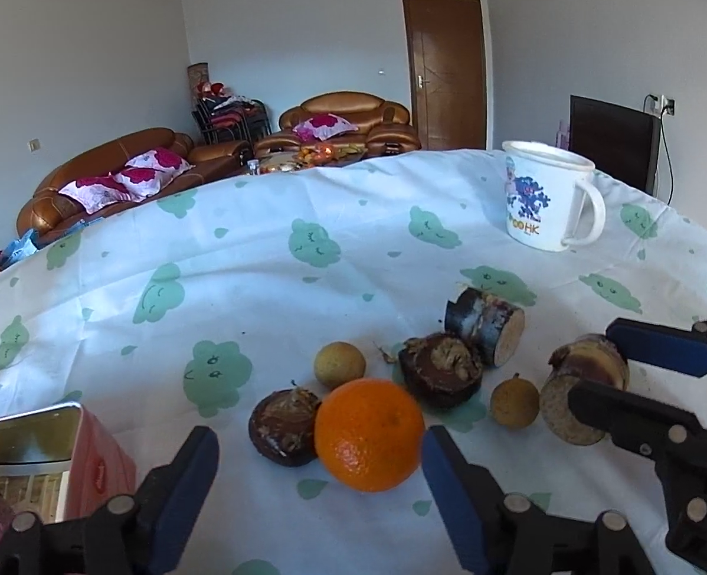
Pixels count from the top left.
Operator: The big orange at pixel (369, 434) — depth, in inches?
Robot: 4.9 inches
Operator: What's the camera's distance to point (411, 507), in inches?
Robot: 5.1 inches
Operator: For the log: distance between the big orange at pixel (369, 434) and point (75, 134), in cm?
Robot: 326.4 centimeters
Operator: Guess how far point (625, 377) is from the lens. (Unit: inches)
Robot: 4.6 inches
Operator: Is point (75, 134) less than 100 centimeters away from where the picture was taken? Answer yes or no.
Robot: no
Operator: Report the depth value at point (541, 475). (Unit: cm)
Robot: 13.5 centimeters
